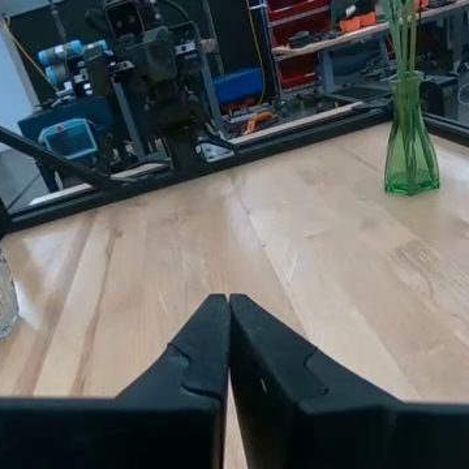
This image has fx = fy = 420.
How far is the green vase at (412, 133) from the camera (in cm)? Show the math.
Real size ~ 12.8 cm
Edge pixels: (412, 74), (412, 194)
Size in pixels = 194 - 74 = 120 px
Distance from the camera = focal length * real size / size in pixels = 420 * 12.8 / 120 = 44.8 cm
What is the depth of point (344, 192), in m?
0.530
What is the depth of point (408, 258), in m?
0.377
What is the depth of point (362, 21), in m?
3.345
